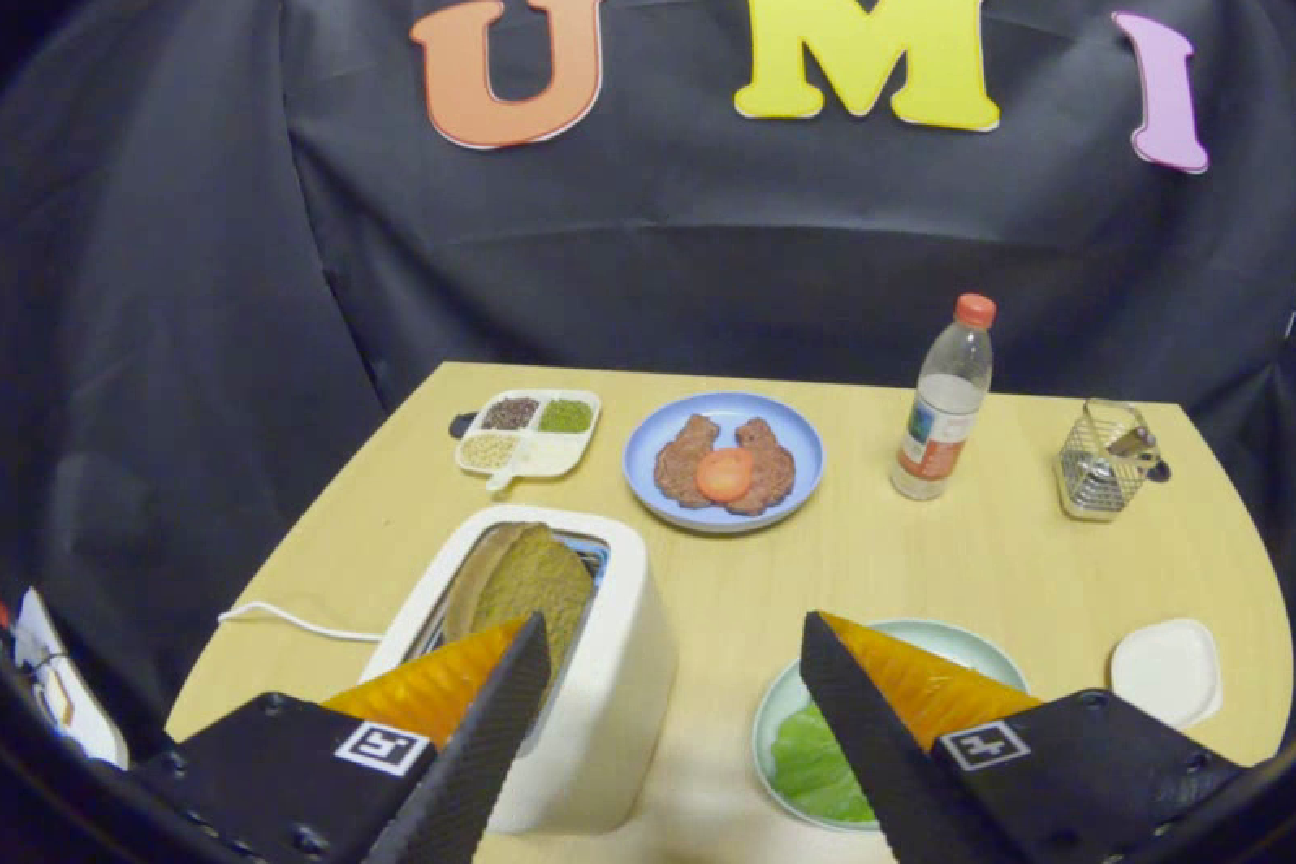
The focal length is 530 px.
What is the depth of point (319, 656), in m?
0.33
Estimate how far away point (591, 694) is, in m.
0.19
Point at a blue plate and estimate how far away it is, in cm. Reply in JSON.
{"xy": [728, 408], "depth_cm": 60.9}
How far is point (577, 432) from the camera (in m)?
0.58
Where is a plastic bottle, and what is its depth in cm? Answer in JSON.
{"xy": [960, 356], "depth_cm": 38.7}
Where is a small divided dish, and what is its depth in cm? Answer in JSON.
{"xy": [512, 449], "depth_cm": 56.1}
